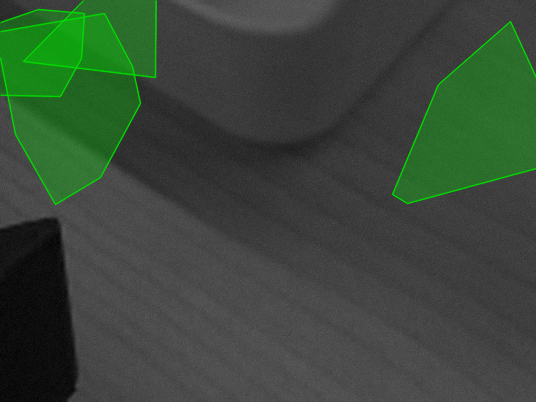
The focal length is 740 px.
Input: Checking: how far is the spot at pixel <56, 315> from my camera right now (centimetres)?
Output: 9.3 centimetres
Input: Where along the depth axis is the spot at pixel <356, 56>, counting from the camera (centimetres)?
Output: 17.3 centimetres
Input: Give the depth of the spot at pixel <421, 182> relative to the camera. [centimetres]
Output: 19.0 centimetres
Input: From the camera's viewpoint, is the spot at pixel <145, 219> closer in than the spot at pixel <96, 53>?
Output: yes
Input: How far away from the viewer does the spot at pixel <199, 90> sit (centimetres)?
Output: 18.0 centimetres
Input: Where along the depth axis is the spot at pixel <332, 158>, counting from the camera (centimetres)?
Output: 19.5 centimetres
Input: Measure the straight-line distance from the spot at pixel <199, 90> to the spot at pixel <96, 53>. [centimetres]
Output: 5.2 centimetres
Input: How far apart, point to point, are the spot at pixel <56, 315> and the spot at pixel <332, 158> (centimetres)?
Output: 11.3 centimetres
